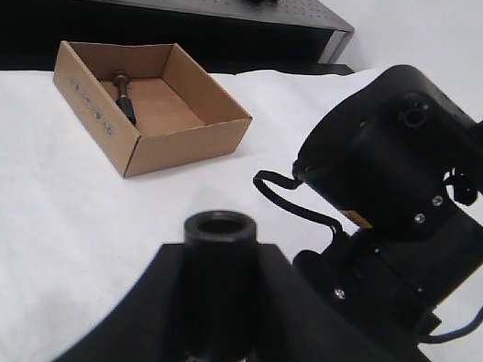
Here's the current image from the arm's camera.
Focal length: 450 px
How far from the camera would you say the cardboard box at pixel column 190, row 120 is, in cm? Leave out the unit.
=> 51.9
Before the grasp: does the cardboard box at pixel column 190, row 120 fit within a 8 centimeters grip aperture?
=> No
